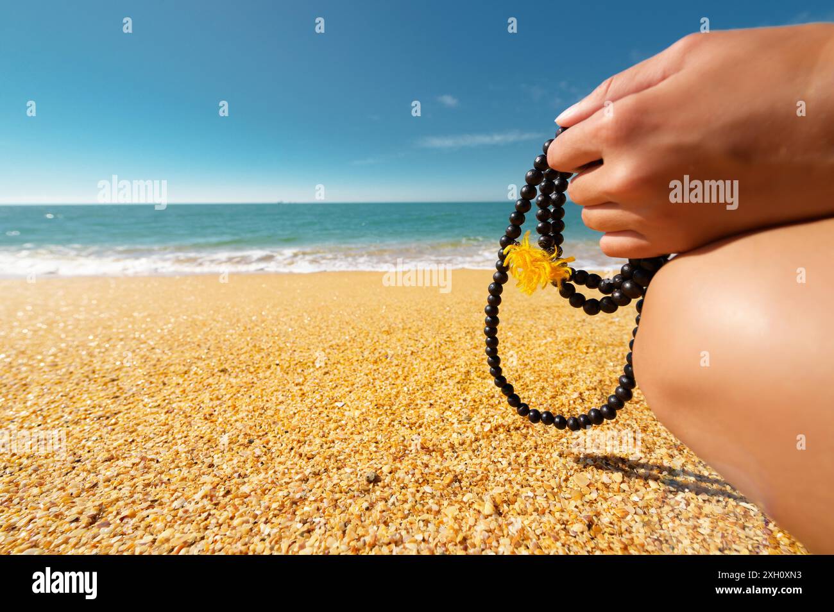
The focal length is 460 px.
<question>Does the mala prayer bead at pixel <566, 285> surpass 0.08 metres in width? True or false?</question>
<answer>true</answer>
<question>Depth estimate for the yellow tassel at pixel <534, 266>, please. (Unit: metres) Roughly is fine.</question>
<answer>about 0.25 metres</answer>
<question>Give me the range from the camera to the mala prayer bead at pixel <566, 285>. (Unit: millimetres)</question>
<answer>about 252 millimetres</answer>
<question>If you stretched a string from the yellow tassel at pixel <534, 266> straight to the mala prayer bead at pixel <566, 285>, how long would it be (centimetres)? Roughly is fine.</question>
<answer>about 2 centimetres</answer>
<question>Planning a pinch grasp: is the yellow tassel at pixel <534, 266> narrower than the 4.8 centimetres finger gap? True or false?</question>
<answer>true</answer>
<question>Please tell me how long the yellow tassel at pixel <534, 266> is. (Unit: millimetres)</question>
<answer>about 38 millimetres</answer>
